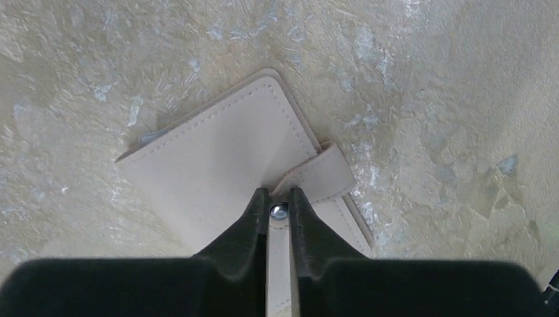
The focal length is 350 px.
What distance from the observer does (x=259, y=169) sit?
0.153 metres

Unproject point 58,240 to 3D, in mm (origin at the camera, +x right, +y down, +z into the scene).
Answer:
(-110, 41, 172)

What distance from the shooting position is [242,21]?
132 millimetres

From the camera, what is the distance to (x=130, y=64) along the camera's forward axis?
13.8 cm

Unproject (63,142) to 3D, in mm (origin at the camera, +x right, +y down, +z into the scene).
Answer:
(-94, -7, 151)

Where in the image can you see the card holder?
(214, 158)

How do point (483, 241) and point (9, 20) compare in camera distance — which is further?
point (483, 241)

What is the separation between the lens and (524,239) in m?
0.179

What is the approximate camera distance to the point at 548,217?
0.568 ft

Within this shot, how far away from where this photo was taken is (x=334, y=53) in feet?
0.453

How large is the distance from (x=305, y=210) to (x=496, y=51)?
0.102 m

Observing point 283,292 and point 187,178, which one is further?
point 283,292

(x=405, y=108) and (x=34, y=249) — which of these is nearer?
(x=405, y=108)

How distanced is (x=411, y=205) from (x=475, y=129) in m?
0.045

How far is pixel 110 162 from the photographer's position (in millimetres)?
156

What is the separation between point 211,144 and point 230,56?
0.120 feet

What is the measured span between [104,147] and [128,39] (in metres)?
0.048

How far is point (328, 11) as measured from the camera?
13.2cm
